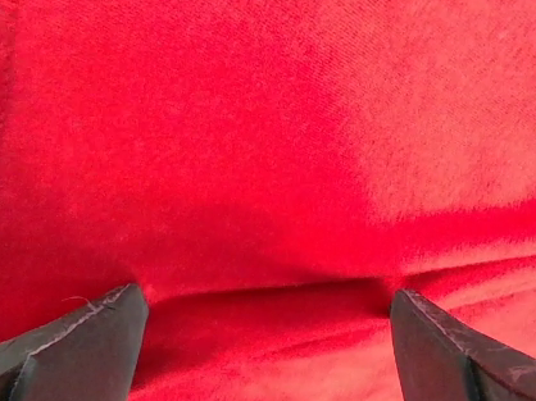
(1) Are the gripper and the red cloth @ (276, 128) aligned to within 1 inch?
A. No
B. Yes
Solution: A
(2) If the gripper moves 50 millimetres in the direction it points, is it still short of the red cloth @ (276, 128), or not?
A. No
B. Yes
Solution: A
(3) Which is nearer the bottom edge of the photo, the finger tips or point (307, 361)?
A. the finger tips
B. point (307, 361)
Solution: B
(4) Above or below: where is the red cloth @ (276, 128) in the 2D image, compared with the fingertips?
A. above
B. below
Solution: A
